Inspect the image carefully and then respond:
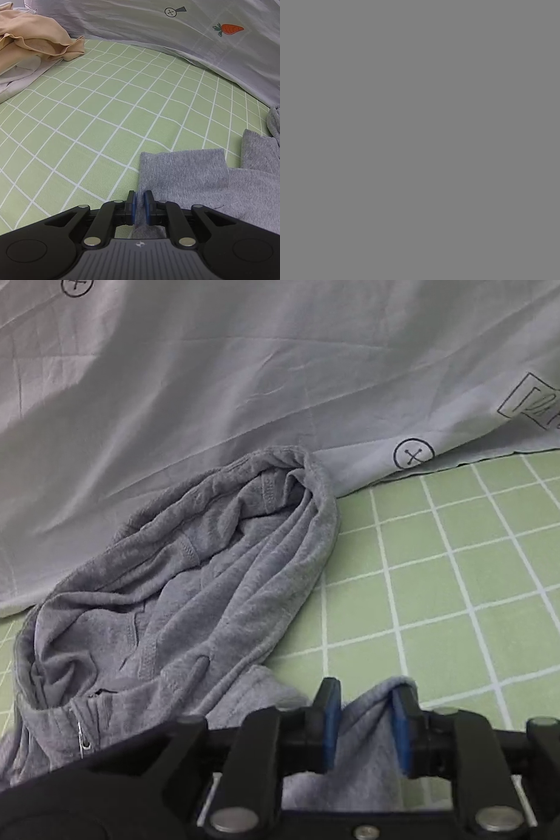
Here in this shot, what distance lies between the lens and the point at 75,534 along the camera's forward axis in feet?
1.341

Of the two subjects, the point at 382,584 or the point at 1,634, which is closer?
the point at 382,584

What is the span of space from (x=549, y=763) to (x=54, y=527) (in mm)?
445

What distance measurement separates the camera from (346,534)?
298 millimetres

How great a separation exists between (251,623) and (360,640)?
5.7cm

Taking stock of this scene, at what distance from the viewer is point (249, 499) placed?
0.327 m

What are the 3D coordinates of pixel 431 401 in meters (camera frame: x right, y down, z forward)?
(0.105, -0.116, 0.296)

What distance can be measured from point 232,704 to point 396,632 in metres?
0.089

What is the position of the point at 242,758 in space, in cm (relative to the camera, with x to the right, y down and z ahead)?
(-0.8, 3.4, 7.4)

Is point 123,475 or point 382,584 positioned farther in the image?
point 123,475

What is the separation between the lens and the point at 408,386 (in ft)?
0.968

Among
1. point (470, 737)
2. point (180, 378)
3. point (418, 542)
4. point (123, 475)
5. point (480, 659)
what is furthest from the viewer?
point (123, 475)

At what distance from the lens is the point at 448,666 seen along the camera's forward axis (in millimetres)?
191

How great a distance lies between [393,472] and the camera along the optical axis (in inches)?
12.61

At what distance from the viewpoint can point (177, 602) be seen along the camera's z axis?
11.32 inches

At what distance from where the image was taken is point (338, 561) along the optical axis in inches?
11.07

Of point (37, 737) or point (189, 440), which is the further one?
point (189, 440)

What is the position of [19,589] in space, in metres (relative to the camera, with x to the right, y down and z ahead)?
(-0.291, 0.029, 0.439)

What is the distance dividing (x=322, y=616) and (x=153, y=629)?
108mm

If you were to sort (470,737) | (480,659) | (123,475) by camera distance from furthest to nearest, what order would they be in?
1. (123,475)
2. (480,659)
3. (470,737)

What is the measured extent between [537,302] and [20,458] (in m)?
0.433

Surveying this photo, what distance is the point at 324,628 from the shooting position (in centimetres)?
24.3

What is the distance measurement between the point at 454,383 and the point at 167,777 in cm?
30.3
